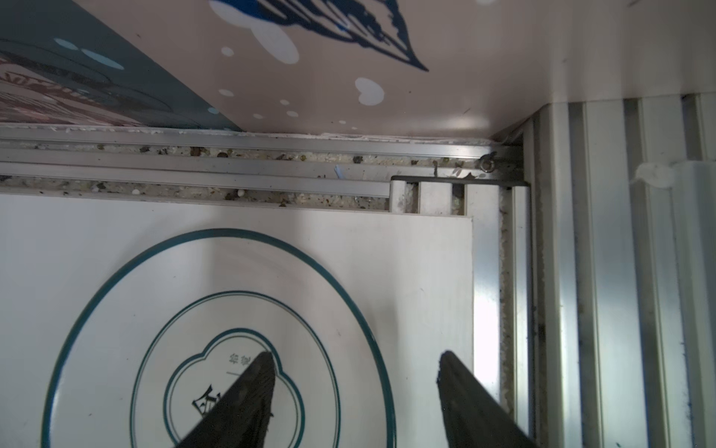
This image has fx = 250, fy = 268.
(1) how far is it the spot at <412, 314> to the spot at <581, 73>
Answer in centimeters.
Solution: Roughly 13.9 cm
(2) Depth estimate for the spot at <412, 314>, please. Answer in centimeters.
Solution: Roughly 13.8 cm
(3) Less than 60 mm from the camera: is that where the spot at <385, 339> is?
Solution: No
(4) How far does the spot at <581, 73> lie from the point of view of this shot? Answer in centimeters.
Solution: Roughly 12.0 cm
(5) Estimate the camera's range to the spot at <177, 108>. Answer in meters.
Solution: Roughly 0.182 m
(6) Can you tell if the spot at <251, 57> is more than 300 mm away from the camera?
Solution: No
